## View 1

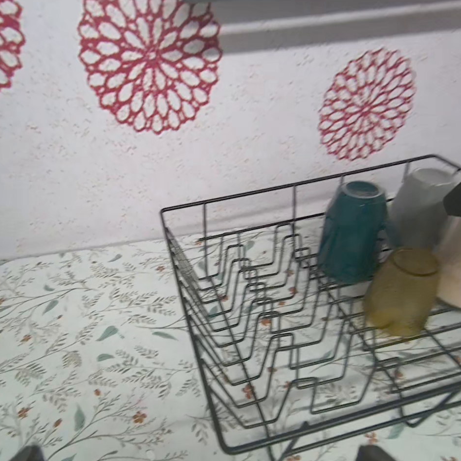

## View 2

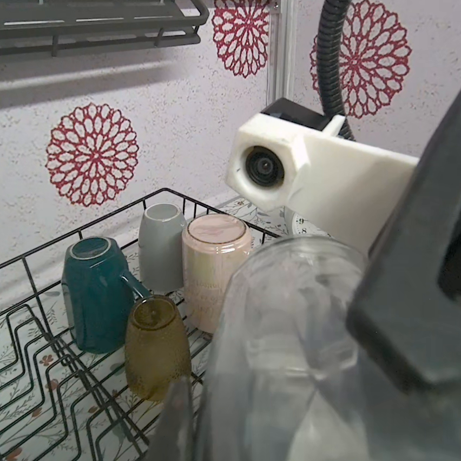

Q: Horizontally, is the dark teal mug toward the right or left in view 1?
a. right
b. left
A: a. right
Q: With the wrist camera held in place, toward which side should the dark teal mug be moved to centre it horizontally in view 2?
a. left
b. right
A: b. right
